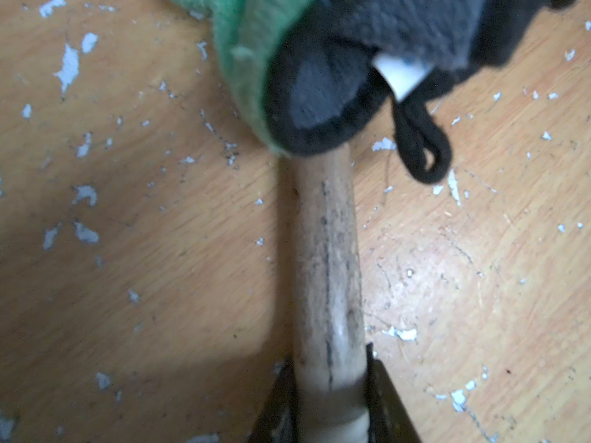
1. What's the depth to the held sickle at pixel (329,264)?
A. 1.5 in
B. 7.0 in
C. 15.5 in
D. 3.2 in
D
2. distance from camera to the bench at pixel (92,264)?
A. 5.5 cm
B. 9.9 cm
B
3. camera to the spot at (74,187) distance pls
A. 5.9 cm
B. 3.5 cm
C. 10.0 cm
C
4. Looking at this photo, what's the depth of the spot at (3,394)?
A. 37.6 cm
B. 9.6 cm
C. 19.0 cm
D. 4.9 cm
B
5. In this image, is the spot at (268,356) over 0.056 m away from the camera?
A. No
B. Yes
B
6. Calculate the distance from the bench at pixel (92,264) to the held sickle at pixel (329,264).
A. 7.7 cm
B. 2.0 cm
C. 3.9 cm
A
